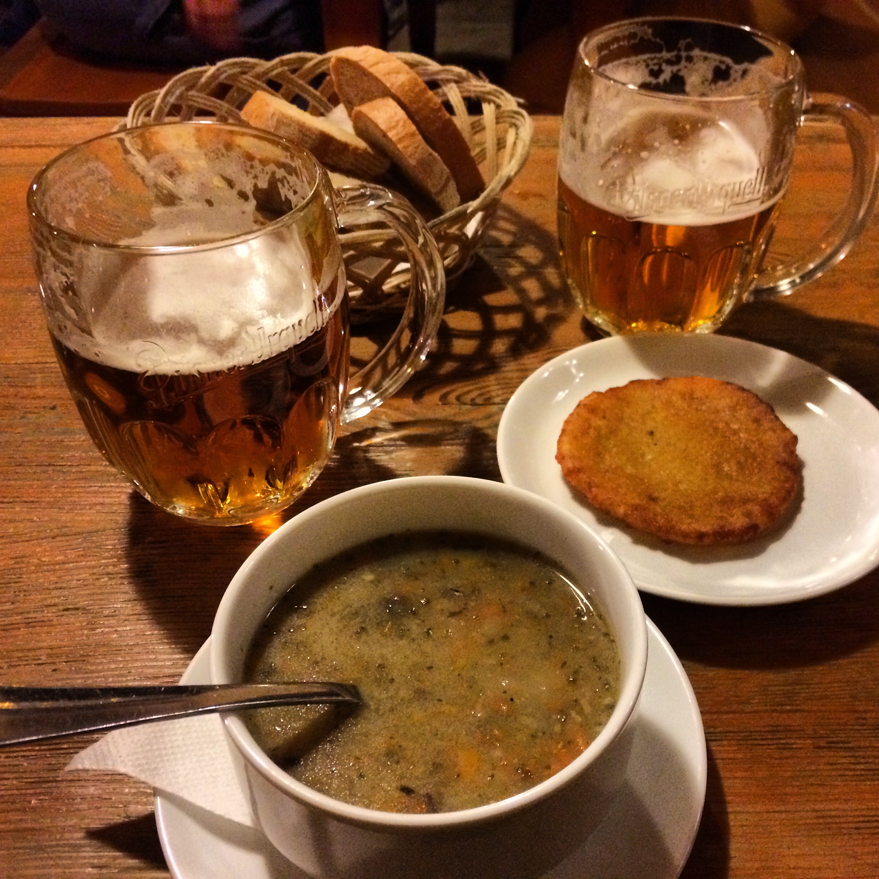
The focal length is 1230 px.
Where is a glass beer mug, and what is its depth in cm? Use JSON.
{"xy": [214, 308], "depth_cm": 37.7}
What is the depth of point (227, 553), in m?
0.411
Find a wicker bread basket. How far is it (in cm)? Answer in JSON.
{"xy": [316, 94], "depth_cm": 58.2}
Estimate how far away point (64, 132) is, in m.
0.640
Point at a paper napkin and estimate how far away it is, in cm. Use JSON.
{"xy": [176, 761], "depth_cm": 33.1}
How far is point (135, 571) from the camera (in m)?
0.405
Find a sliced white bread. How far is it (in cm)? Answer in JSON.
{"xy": [414, 100], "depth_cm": 50.3}
